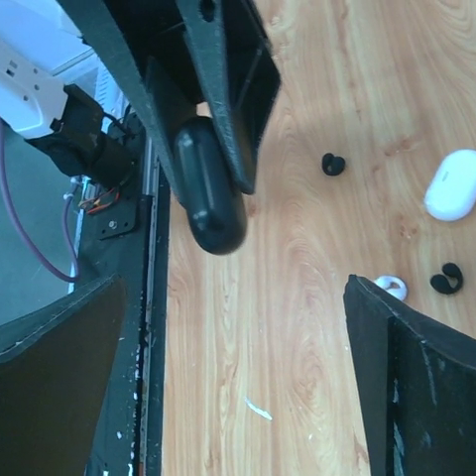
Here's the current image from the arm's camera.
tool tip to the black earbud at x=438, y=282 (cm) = 26.6
